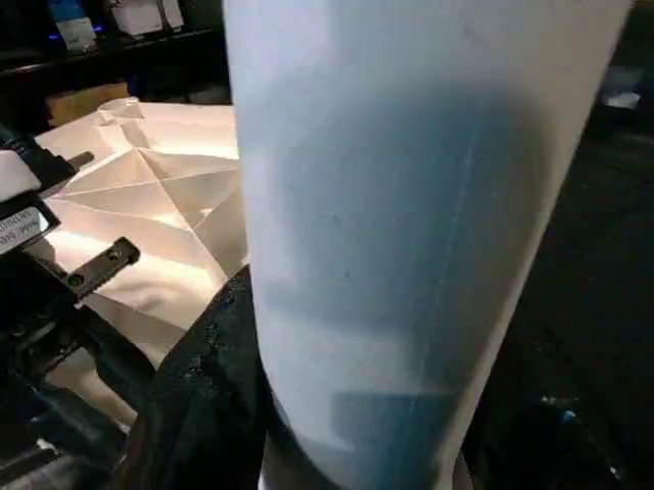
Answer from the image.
Estimate the camera's range to the leg located at (410, 204). Use centimeters. Tell me briefly.
4.7 cm or so.

Which is farther out, the spot at pixel (39, 457) or the spot at pixel (560, 414)? Tell me briefly.
the spot at pixel (39, 457)

how far apart the leg located at (410, 204) and the spot at pixel (560, 414)
Use centimeters. Answer in a sentence.
My estimate is 4.1 cm.

Which is farther out, the spot at pixel (170, 235) or the spot at pixel (211, 328)? Tell me briefly.
The spot at pixel (170, 235).

how far away is the spot at pixel (340, 471) from the camera in this shot
Use centimeters. Tell me briefly.
Maybe 7.1 cm.

What distance is the spot at pixel (378, 412) from the camera at, in centimeters? Tell me briefly.
Roughly 6.3 cm.

Give me the range from the camera to the spot at pixel (298, 134). Use centimeters. Tell me briefly.
About 4.7 cm.

